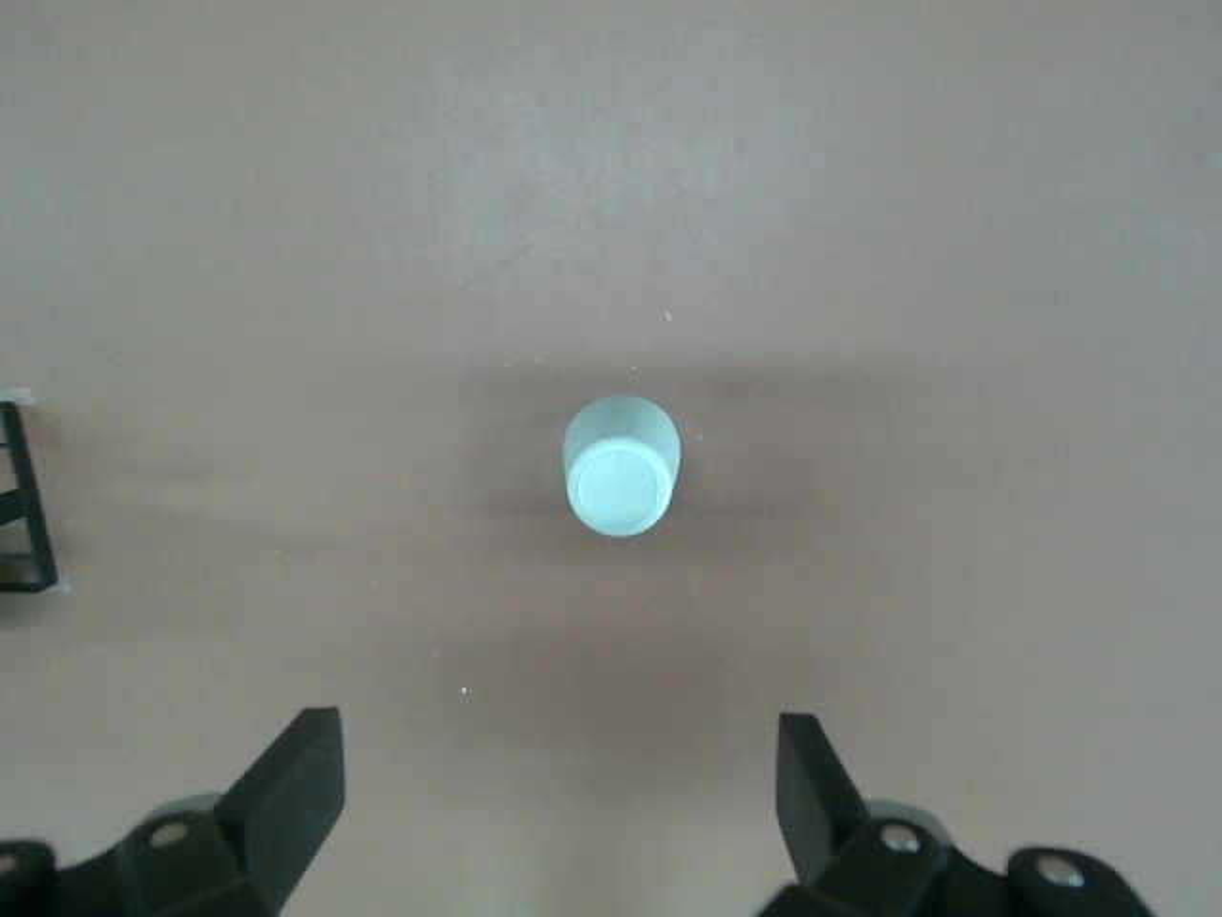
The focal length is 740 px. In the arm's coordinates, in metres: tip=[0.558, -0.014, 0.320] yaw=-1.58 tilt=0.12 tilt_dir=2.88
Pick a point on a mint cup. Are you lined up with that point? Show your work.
Mint cup: pixel (623, 469)
Going straight down, the gripper lands at: (604, 469)
Offset right in the image ≈ 0.011 m
Offset up in the image ≈ 0.000 m
Image right, in the arm's axes = (cos(yaw), sin(yaw)) = (cos(-1.58), sin(-1.58)) = (-0.009, -1.000)
Image up, in the arm's axes = (-sin(yaw), cos(yaw)) = (1.000, -0.009)
Move = offset right · image right + offset up · image up = 0.011 · (-0.009, -1.000) + 0.000 · (1.000, -0.009) = (0.000, -0.011) m
Goal = tip + move = (0.558, -0.014) + (0.000, -0.011) = (0.558, -0.025) m
Length of the move = √(0.000² + (-0.011)²) = 0.011 m
Lined up (within 0.02 m)? 0.011 < 0.02, so yes
